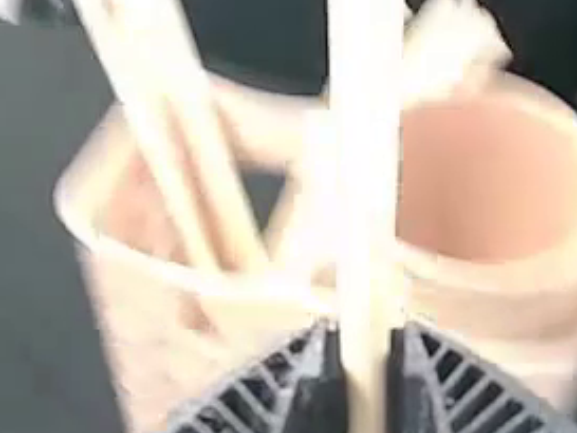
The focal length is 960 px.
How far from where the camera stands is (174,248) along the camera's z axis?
36.2cm

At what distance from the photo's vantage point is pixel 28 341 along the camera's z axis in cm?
43.2

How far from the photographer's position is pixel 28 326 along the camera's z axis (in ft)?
1.434

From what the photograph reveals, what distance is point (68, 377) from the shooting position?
0.418 meters

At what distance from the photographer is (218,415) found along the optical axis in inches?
4.27

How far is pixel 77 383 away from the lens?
0.416 m

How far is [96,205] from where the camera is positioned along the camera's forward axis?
329 mm

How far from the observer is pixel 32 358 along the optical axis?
425mm

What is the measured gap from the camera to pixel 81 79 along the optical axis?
0.545 metres
